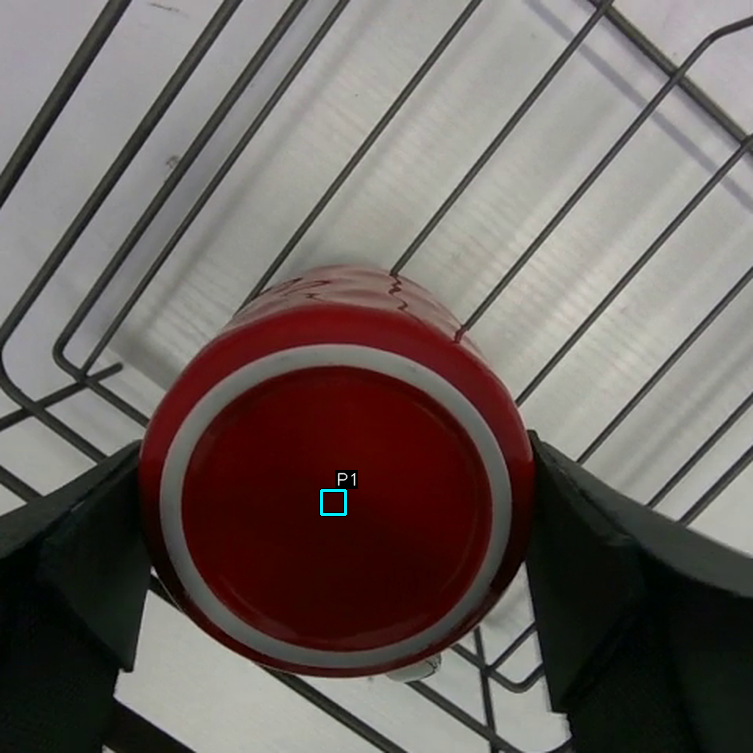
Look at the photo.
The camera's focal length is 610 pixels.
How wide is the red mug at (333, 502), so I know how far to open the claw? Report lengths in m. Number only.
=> 0.077
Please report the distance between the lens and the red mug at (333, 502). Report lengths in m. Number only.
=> 0.118
